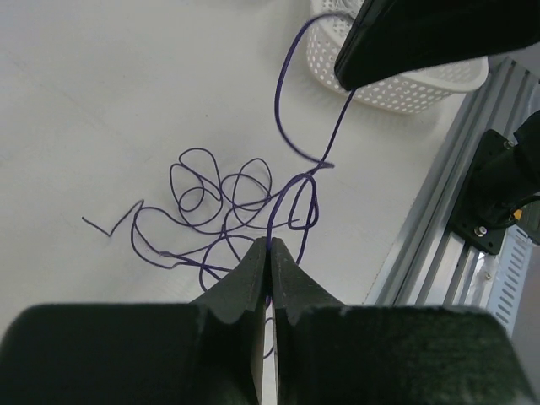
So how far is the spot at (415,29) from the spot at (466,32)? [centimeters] about 2.0 centimeters
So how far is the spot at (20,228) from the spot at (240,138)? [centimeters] about 22.7 centimeters
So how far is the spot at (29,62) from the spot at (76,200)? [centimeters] about 17.0 centimeters
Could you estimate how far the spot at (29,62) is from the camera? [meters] about 0.348 meters
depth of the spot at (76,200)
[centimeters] about 30.7 centimeters
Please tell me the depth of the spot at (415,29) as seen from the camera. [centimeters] about 13.8 centimeters
